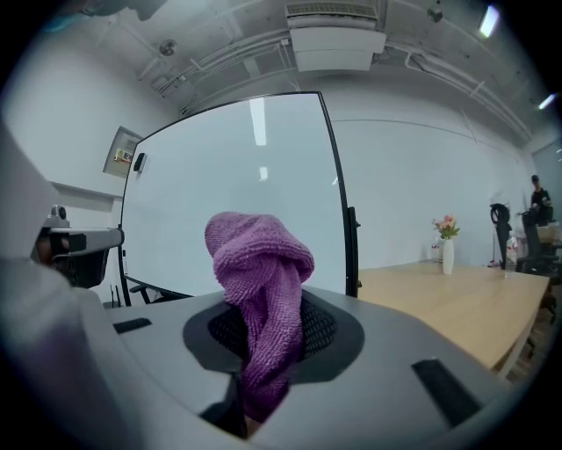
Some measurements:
Can you measure point (200, 187) to point (255, 151)?
a) 247 mm
b) 440 mm
c) 139 mm
d) 782 mm
a
What is the distance between the camera and point (199, 108)?
a) 3175 mm
b) 315 mm
c) 1470 mm
d) 680 mm
c
Find the depth of point (255, 151).
a) 447 mm
b) 695 mm
a
Where along the depth axis is point (377, 167), counting from the camera?
a) 480 mm
b) 3576 mm
c) 1831 mm
d) 938 mm
d
For my depth test, please say which of point (373, 197) and point (200, 187) is the farther object.
a) point (200, 187)
b) point (373, 197)
b
Estimate how far from the lens point (371, 228) is.
a) 926 mm
b) 503 mm
a
